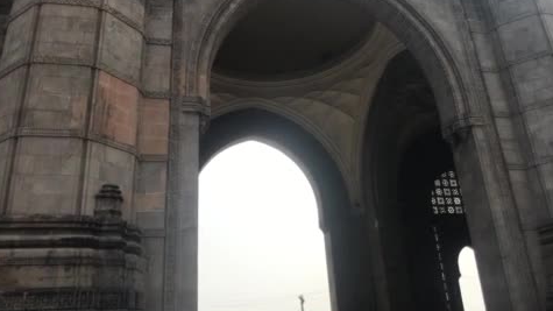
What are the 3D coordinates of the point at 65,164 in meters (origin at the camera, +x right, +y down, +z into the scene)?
(-3.12, 0.14, 7.02)

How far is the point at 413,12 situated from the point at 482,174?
4301 mm

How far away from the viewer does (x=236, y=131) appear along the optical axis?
68.1ft

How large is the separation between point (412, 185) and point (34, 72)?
16.5m

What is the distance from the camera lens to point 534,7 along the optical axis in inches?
437

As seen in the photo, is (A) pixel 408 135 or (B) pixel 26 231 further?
(A) pixel 408 135

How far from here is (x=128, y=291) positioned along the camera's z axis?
21.5ft

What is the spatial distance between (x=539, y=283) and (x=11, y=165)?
963 cm

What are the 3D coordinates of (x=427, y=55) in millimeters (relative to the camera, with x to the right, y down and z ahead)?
(3728, -2466, 11442)

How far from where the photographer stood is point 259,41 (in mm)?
18201

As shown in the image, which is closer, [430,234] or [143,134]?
[143,134]

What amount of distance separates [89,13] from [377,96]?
1256cm

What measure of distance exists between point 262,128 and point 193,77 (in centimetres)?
1164

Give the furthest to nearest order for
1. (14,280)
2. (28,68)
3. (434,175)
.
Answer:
(434,175), (28,68), (14,280)

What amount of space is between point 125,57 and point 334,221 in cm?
1301

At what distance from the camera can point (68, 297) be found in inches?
238

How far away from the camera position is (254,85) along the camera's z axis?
2012 centimetres

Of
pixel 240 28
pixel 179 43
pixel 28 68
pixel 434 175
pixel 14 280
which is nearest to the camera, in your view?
pixel 14 280

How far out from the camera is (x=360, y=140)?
1904 cm

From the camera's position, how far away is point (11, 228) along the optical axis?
20.8ft

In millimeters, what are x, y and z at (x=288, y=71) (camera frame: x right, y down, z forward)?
(508, -3617, 20164)

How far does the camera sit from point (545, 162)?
9.94 metres
